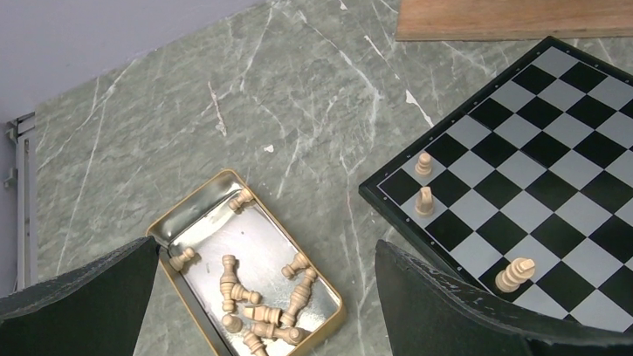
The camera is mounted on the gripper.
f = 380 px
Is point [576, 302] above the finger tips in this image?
No.

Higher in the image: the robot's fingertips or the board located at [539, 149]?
In the image, the board located at [539, 149] appears higher than the robot's fingertips.

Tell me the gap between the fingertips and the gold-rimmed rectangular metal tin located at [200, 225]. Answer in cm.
Approximately 29.6 cm.

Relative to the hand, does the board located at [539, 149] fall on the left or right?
My answer: right.

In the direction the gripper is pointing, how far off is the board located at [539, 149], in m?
Around 0.195 m to go.

